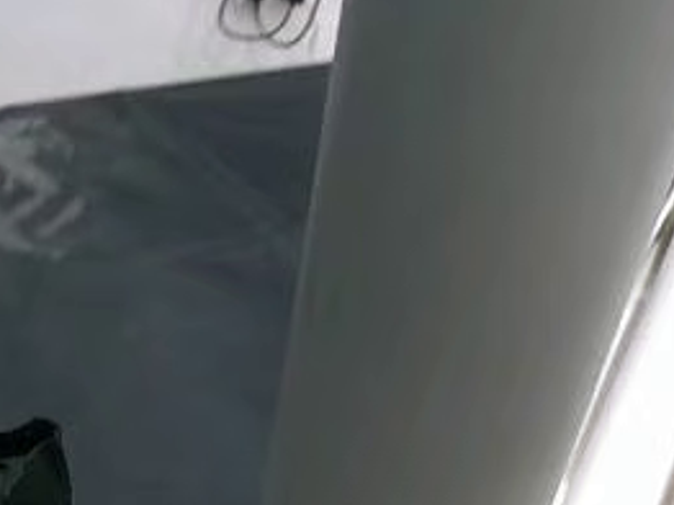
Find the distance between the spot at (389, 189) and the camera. 10.1 cm.
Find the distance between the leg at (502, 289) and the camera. 10.2 cm.
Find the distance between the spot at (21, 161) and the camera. 48.5 cm.
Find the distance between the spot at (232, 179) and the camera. 51.7 cm.
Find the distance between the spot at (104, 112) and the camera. 54.4 cm.
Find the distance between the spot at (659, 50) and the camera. 9.4 cm.
